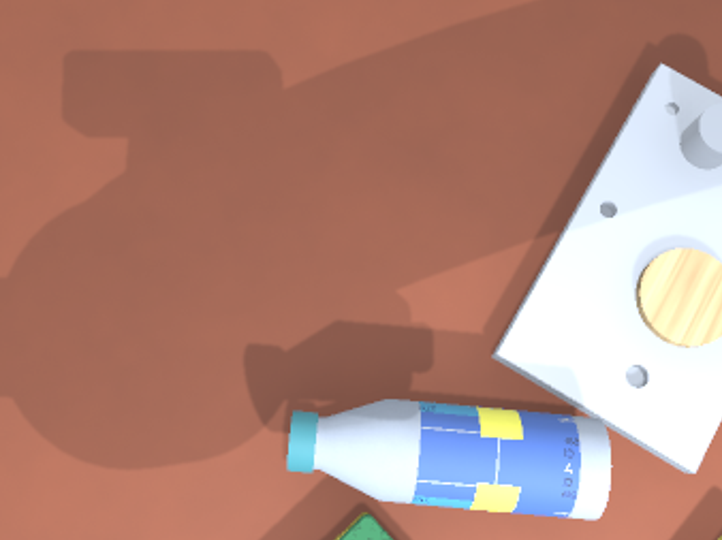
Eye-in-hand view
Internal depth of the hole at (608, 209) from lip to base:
1 cm
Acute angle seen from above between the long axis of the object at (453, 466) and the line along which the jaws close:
4 degrees
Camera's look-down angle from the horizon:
77 degrees
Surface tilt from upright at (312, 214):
90 degrees
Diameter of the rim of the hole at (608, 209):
1 cm
